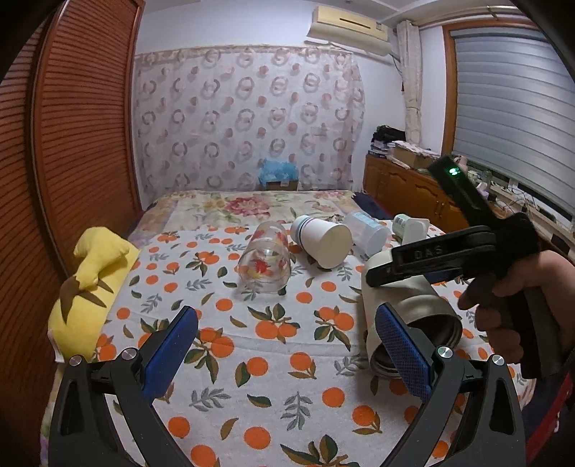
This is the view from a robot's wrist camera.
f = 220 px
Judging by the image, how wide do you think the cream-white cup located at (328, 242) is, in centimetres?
The cream-white cup located at (328, 242): about 5.9 cm.
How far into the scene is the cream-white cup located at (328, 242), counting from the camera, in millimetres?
Estimated at 309 mm.
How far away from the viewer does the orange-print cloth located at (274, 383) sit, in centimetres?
Roughly 17.4 cm.
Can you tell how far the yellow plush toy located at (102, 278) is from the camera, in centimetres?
Somewhere near 39.4 cm.
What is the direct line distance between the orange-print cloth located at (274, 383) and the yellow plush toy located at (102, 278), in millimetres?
roughly 488 mm
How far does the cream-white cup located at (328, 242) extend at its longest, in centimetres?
It measures roughly 9.7 cm.
